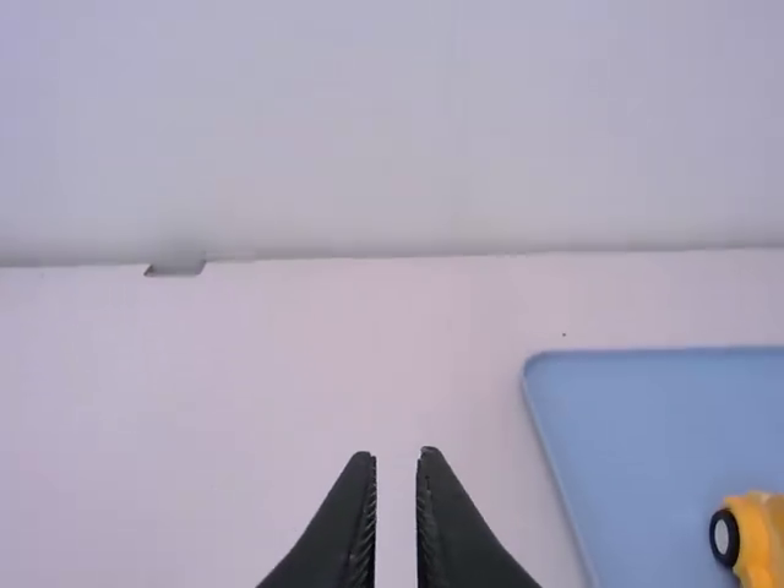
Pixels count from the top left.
[request] lateral offset of the black wheel from the gripper fingers?
A) 0.181 m to the left B) 0.181 m to the right
[reply] B) 0.181 m to the right
[request] Forward distance along the tool axis, fingertips to the black wheel?
A) 0.508 m B) 1.100 m C) 0.235 m D) 0.109 m
[reply] D) 0.109 m
[request] How far above or below the gripper's pointing line is the black wheel in the wrist camera image?
A) 0.157 m up B) 0.157 m down
[reply] B) 0.157 m down
